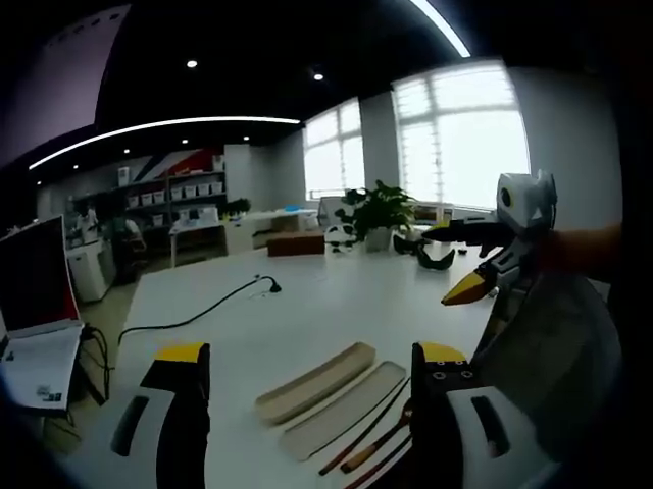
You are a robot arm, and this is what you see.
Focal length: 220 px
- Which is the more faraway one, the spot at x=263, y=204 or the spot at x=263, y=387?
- The spot at x=263, y=204.
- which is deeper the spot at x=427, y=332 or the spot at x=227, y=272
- The spot at x=227, y=272.
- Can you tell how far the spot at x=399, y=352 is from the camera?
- ~15.1 inches.
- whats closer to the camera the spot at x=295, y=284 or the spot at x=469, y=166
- The spot at x=295, y=284.
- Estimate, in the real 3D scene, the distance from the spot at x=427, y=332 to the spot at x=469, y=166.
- ~106.5 inches.
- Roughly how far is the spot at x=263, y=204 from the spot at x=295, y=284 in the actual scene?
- ~232.3 inches.
